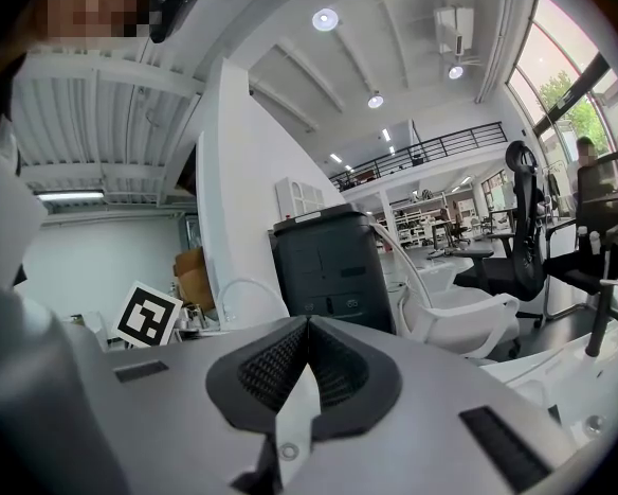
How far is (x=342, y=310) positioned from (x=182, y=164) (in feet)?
8.740

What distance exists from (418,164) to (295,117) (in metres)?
4.533

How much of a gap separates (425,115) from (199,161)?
6620 mm

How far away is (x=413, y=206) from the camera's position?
447.1cm

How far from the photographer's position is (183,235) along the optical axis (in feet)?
6.872

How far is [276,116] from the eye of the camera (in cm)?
437.8

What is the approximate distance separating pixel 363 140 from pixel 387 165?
4.410 ft

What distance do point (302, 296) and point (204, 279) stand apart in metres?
1.183

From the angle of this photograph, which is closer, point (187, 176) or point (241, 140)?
point (241, 140)

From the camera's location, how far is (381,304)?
734 millimetres

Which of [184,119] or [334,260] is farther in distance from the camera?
[184,119]

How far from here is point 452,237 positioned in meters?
3.394

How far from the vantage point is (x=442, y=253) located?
9.596 ft

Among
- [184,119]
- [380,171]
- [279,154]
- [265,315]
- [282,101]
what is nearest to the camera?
[265,315]

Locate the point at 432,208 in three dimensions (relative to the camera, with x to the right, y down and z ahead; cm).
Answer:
(393.6, -122.1, 427.8)

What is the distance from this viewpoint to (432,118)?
3.592 m

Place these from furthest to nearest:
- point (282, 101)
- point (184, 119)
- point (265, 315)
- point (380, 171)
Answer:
point (380, 171) > point (282, 101) > point (184, 119) > point (265, 315)

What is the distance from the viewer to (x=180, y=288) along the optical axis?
147.0 centimetres

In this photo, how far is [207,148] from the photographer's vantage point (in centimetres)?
71.6

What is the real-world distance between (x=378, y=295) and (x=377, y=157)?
20.692 ft

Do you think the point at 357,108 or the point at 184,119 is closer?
the point at 184,119

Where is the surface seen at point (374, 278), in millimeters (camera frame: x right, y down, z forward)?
(309, 148, 727)

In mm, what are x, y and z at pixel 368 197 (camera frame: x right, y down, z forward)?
(2047, -1697, 5141)
